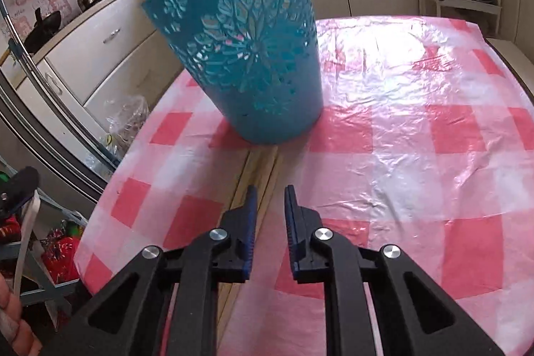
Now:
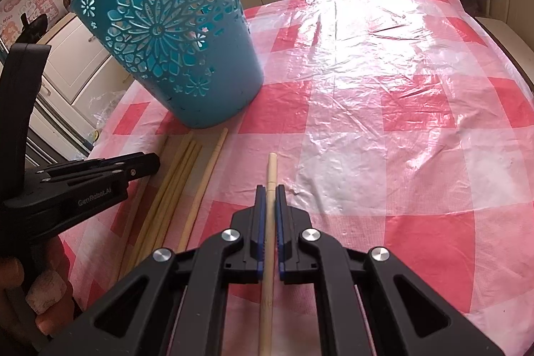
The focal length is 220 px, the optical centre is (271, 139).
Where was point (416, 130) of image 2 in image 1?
[458, 153]
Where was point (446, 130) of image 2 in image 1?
[480, 153]
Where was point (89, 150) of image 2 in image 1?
[104, 154]
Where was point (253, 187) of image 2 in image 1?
[334, 202]
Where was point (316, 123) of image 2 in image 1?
[381, 145]
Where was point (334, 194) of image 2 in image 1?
[404, 205]
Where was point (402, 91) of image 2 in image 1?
[445, 119]
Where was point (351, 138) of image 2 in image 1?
[412, 159]
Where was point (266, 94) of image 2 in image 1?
[329, 116]
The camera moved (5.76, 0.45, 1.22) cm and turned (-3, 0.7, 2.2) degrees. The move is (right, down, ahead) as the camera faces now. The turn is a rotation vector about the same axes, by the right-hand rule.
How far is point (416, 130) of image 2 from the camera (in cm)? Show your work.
Match in image 1: (458, 153)
Lens distortion: too large to triangulate
Estimated depth ~ 12.2 cm
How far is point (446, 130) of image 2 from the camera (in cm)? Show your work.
Match in image 1: (480, 153)
Lens distortion: too large to triangulate
Estimated depth ~ 11.1 cm
